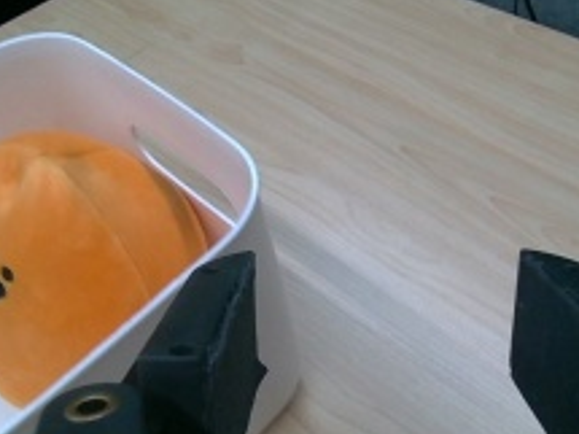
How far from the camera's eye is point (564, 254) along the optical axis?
33.5 centimetres

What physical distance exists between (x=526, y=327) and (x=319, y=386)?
230 millimetres

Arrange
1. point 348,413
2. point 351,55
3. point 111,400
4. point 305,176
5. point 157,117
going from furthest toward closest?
1. point 351,55
2. point 305,176
3. point 348,413
4. point 157,117
5. point 111,400

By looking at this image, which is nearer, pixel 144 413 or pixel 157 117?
pixel 144 413

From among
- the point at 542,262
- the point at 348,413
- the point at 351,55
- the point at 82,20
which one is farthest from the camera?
the point at 82,20

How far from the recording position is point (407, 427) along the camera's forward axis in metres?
0.285

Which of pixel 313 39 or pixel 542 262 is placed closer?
pixel 542 262

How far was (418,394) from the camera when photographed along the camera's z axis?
29.5 centimetres

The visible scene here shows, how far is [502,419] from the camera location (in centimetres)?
27.9

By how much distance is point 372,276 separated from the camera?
0.348 metres

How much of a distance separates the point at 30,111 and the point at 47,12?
14.18 inches

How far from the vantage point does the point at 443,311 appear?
0.324 m

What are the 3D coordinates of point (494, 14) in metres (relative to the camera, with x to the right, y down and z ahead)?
(0.176, -0.173, 0.499)

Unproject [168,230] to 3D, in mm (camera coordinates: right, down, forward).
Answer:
(-48, 6, 239)

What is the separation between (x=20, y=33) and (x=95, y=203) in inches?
17.78

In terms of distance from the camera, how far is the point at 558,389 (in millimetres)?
80

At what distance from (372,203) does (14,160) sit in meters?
0.221

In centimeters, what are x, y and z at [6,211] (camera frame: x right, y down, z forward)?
(-10.4, -0.2, 22.5)

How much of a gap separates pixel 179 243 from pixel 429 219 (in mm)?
186

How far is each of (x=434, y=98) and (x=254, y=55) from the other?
0.537ft

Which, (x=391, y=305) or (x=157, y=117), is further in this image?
(x=391, y=305)

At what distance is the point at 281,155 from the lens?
428 millimetres

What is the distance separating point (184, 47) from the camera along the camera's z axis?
1.764 feet
